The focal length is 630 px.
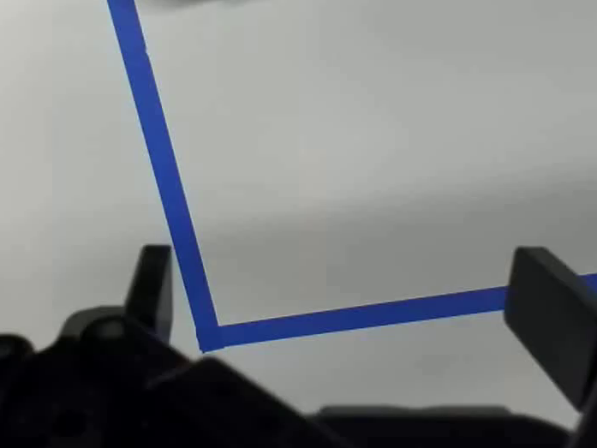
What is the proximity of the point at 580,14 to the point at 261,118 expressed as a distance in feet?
0.865

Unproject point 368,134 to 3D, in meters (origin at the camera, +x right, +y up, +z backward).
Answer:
(0.060, 0.079, -0.557)

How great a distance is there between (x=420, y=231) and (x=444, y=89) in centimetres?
12.9

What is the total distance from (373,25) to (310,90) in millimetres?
73

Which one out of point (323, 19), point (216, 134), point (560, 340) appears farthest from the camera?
point (216, 134)

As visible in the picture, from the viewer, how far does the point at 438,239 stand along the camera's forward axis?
1.938 ft

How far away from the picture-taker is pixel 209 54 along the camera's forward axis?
21.10 inches

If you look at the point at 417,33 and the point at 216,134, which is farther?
the point at 216,134

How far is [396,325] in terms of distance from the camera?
625mm

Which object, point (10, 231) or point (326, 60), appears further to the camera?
point (10, 231)

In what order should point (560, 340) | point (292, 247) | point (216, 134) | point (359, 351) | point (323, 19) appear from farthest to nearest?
point (359, 351) > point (292, 247) > point (216, 134) > point (323, 19) > point (560, 340)

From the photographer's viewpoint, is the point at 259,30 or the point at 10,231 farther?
the point at 10,231

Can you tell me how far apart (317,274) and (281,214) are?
6.9 centimetres

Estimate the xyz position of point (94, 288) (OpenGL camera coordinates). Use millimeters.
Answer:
(-207, -66, -622)

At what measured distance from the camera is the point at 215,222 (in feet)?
1.942

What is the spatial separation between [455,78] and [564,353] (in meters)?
0.428

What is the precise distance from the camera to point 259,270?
1.996 ft

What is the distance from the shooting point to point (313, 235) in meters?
0.593

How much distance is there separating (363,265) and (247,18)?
24.8 centimetres

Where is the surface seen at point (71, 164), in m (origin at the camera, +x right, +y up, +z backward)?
(-0.216, 0.057, -0.575)

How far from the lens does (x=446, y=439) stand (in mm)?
95

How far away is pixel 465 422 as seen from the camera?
3.93 inches

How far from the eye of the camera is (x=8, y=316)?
638mm
